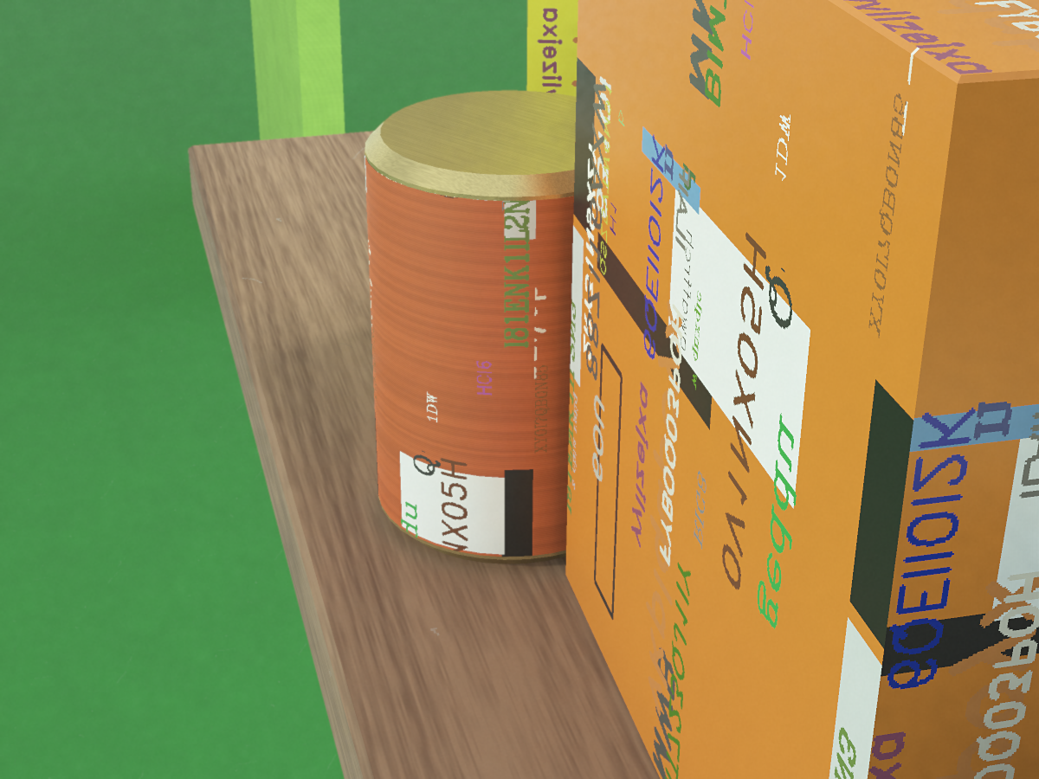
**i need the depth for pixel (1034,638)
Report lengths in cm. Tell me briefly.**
Around 24.9 centimetres.

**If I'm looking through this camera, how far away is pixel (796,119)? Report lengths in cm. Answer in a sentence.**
Its depth is about 25.5 centimetres.

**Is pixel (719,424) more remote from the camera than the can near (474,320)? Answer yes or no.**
No.

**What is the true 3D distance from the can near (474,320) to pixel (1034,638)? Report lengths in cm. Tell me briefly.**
roughly 19.2 centimetres

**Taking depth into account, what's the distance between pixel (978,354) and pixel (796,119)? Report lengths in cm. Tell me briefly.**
Looks like 5.2 centimetres.

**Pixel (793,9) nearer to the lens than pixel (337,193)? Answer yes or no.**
Yes.

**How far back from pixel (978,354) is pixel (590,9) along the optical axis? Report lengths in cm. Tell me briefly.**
Estimated 13.9 centimetres.

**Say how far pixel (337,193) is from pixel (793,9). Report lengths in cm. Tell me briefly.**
Roughly 45.6 centimetres.

